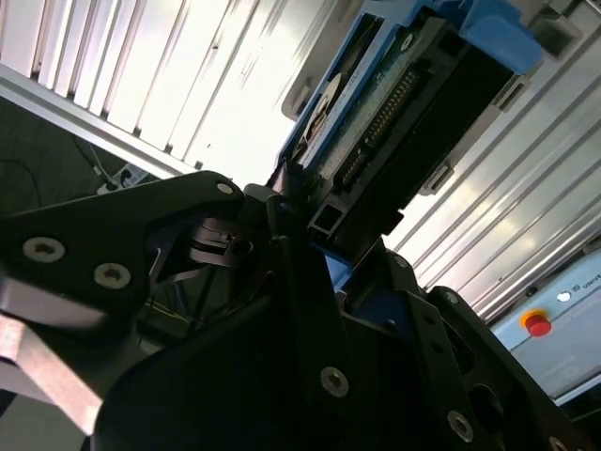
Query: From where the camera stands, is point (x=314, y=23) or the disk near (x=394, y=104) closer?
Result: the disk near (x=394, y=104)
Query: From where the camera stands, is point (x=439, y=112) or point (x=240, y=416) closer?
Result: point (x=240, y=416)
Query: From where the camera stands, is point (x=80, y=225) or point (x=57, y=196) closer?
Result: point (x=80, y=225)
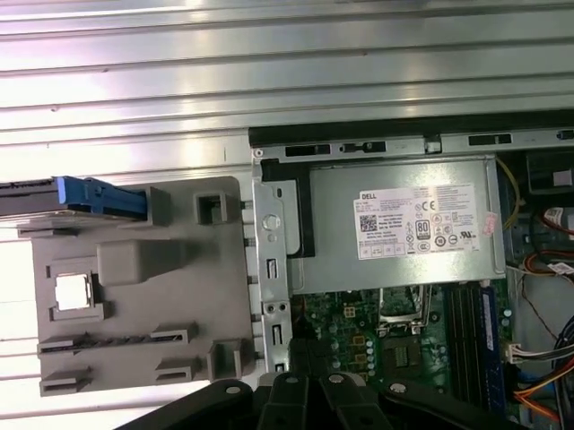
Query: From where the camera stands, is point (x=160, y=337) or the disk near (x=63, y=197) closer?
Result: the disk near (x=63, y=197)
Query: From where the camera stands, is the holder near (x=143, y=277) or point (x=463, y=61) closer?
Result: the holder near (x=143, y=277)
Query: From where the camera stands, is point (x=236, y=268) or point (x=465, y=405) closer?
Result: point (x=465, y=405)
